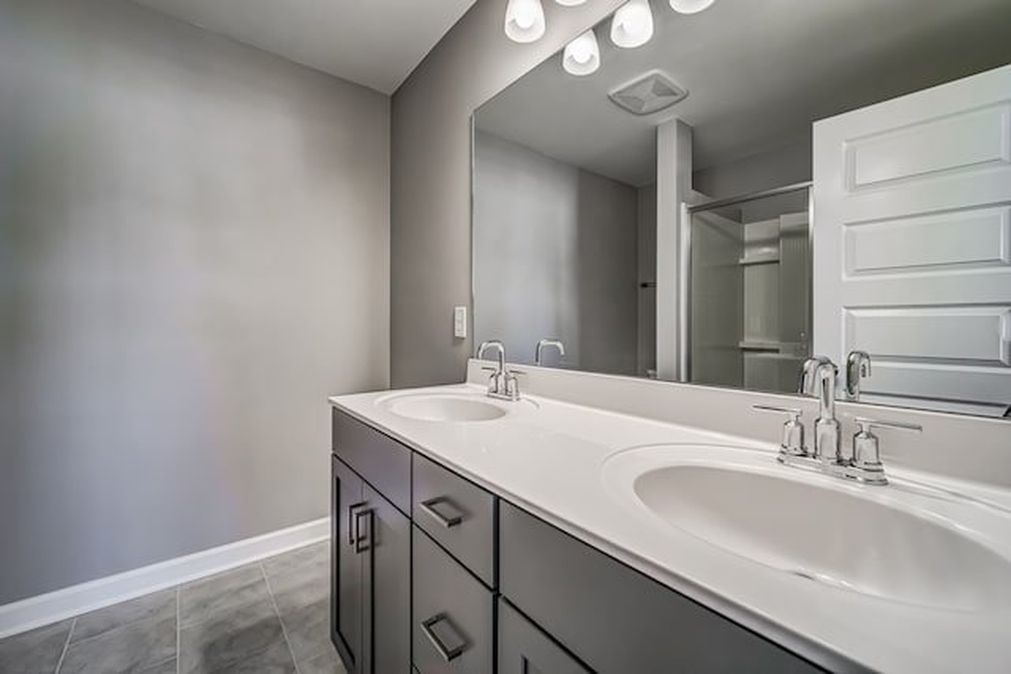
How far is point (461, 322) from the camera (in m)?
1.793
